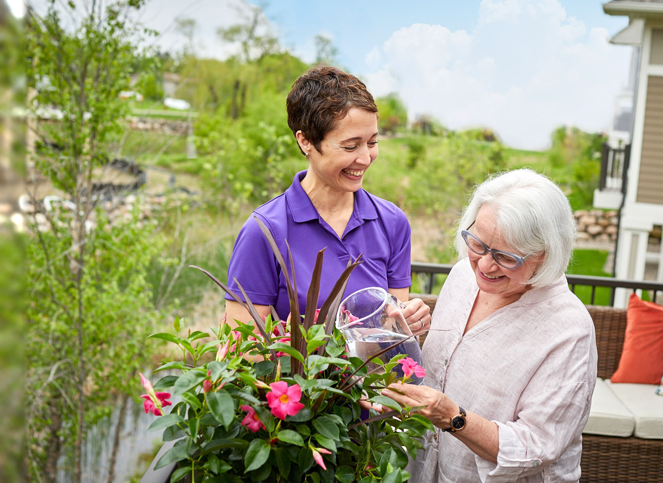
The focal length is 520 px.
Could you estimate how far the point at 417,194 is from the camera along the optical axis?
7.71 metres

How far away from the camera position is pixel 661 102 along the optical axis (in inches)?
254

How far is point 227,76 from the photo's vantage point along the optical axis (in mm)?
8906

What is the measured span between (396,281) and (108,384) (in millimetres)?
2313

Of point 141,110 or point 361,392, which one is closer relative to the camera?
point 361,392

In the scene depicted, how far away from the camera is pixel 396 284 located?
137 cm

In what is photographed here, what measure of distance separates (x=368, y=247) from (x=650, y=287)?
6.60ft

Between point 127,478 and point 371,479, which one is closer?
point 371,479

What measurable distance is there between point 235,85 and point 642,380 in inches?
313

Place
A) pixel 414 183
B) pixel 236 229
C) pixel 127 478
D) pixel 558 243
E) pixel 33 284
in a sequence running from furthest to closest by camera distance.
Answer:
1. pixel 414 183
2. pixel 236 229
3. pixel 127 478
4. pixel 33 284
5. pixel 558 243

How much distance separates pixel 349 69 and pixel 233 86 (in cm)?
233

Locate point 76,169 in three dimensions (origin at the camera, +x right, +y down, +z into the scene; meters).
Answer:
(-1.40, -0.39, 2.83)

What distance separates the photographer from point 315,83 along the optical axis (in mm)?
1198

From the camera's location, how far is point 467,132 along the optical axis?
302 inches

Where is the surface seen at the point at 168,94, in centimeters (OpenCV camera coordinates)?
(-117, -105, 371)

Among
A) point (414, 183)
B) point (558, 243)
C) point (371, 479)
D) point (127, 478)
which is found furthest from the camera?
point (414, 183)

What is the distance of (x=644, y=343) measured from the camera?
250 cm

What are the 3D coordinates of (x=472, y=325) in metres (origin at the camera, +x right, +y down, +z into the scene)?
(0.33, 0.20, 1.22)

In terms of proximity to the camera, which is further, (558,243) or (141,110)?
(141,110)

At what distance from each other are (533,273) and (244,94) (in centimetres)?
861

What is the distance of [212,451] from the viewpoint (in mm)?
656

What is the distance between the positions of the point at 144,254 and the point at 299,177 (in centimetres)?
192

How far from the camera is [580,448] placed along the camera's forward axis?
1129 millimetres
